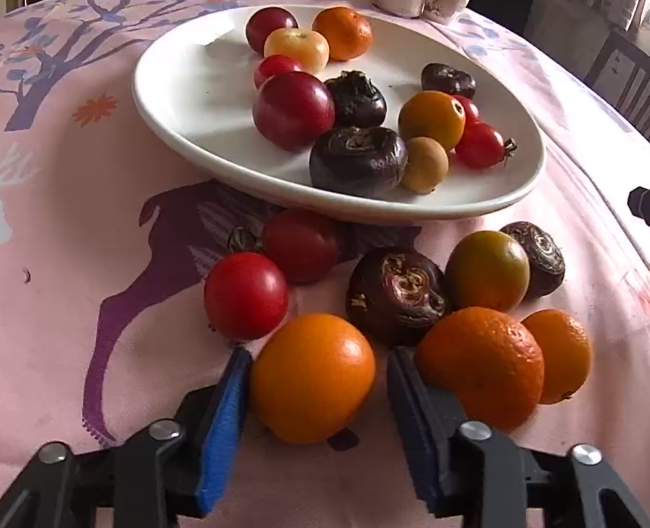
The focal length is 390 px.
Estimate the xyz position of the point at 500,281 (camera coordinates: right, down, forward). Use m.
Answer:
(0.068, 0.007, 0.138)

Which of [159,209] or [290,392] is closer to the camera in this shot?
[290,392]

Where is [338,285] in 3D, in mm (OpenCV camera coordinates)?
(5, 9, 157)

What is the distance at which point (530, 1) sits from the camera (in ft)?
3.792

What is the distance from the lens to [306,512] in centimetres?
10.3

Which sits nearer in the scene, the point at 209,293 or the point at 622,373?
the point at 209,293

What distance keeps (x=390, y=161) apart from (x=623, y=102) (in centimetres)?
96.9

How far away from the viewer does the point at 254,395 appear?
0.349ft

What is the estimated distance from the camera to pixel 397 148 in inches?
6.38

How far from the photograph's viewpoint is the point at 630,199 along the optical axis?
174 mm

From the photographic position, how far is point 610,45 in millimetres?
643

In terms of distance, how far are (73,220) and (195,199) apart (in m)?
0.062

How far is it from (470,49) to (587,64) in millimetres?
1260

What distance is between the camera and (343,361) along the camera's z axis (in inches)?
4.10

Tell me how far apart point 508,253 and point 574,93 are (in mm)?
397

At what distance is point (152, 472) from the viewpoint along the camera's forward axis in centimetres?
6.1

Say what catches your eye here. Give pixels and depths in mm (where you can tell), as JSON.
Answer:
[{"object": "chair", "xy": [644, 102]}, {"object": "white plate", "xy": [200, 102], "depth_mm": 208}]

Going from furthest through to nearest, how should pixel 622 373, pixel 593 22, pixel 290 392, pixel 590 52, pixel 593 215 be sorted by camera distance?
1. pixel 590 52
2. pixel 593 22
3. pixel 593 215
4. pixel 622 373
5. pixel 290 392
